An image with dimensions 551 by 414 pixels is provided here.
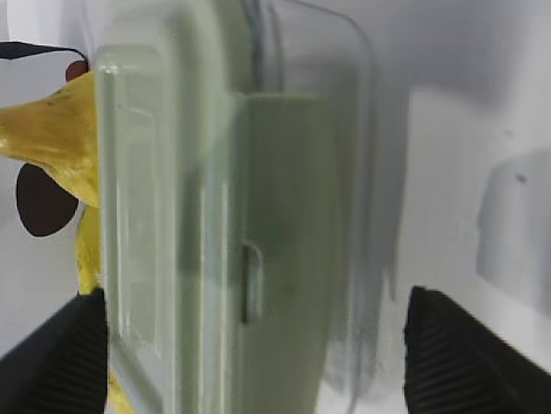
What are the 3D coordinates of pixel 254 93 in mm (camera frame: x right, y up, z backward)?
(-4, 24, -124)

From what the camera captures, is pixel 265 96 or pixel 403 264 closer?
pixel 265 96

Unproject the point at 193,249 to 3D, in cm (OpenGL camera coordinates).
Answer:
(-1.9, -1.0, -13.7)

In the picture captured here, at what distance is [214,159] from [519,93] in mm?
67

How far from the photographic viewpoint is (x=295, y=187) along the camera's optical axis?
5.23 inches

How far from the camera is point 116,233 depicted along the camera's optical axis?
7.56 inches

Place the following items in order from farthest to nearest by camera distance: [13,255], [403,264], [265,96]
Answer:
1. [13,255]
2. [403,264]
3. [265,96]

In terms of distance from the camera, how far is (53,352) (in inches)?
3.55

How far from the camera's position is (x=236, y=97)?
0.122 m

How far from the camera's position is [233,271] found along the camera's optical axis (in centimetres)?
13.0

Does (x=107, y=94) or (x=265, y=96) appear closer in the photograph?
(x=265, y=96)

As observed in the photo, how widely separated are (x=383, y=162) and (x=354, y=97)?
23 millimetres

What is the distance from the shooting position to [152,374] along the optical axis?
171 millimetres

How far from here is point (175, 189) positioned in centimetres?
13.8

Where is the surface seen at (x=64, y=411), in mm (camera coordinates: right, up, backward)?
(-34, -33, -95)

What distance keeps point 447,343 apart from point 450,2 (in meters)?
0.084

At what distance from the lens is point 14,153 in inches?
10.24

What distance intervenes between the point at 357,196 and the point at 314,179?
45 millimetres

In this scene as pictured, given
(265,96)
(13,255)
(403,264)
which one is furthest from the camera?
(13,255)

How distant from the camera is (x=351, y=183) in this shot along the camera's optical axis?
0.180 m

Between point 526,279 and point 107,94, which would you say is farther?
point 107,94

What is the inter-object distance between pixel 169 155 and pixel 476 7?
0.078 m

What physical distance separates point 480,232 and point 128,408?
21.2 centimetres
